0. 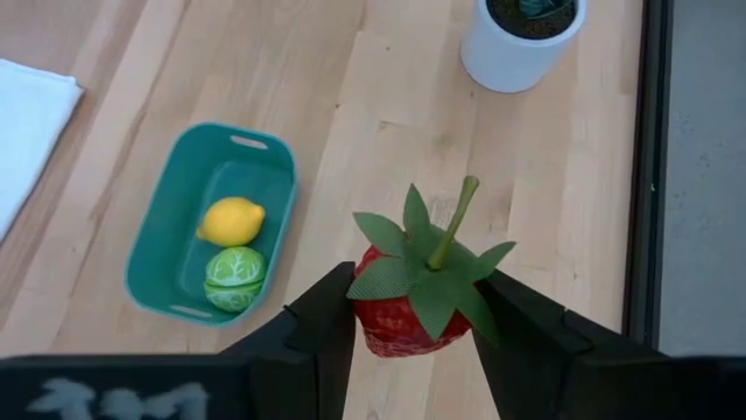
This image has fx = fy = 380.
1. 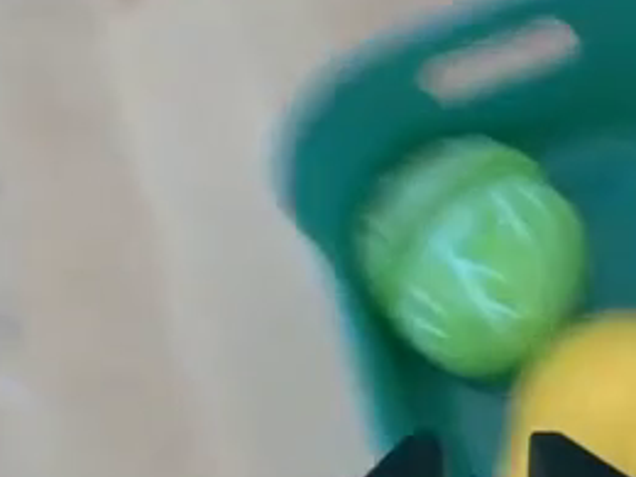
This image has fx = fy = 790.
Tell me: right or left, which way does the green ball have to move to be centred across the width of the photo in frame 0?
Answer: right
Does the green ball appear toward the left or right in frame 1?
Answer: right
